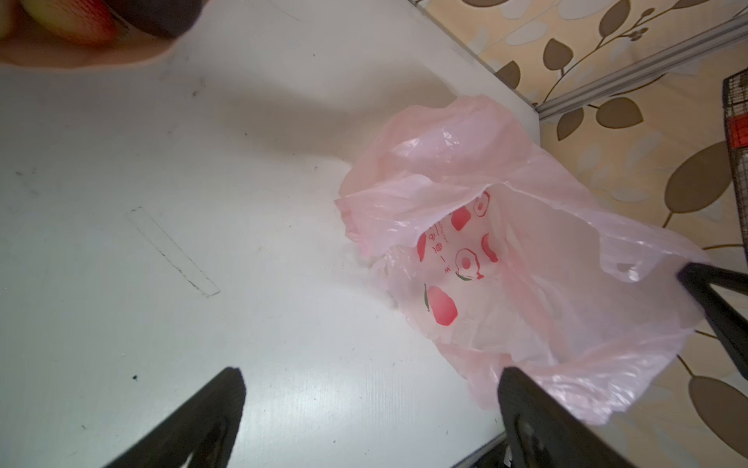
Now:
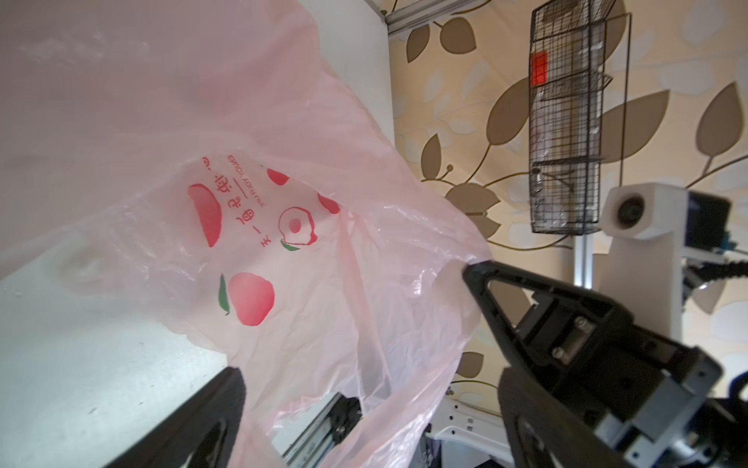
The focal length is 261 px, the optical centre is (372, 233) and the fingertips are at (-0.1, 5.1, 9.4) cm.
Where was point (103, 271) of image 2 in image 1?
[376, 257]
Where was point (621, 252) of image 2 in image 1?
out of view
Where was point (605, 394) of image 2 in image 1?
out of view
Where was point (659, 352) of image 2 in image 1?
out of view
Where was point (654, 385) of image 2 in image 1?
out of view
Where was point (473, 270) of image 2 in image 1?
[693, 267]
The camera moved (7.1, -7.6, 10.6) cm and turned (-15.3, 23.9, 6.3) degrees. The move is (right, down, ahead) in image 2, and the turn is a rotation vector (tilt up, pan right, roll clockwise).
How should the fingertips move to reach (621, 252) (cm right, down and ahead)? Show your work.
In image 1: out of view, so can't triangulate
Depth ≈ 16.8 cm
Right of the camera = (x − centre x) × depth / focal length = (621 − 372) × 16.8 / 261 = 16.0 cm
Down from the camera = (y − centre y) × depth / focal length = (252 − 233) × 16.8 / 261 = 1.2 cm
From the fingertips = (right, down, depth) − fingertips = (16.0, 1.2, 16.8) − (-0.1, 5.1, 9.4) = (16.1, -3.9, 7.4) cm
Is that point where the fingertips would close? no
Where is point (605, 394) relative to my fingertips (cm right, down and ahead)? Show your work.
In image 1: out of view, so can't triangulate
Depth ≈ 12.9 cm
Right of the camera ≈ 11.6 cm
Down from the camera ≈ 7.4 cm
From the fingertips = (right, down, depth) − fingertips = (11.6, 7.4, 12.9) − (-0.1, 5.1, 9.4) = (11.7, 2.3, 3.5) cm
Is that point where the fingertips would close? no
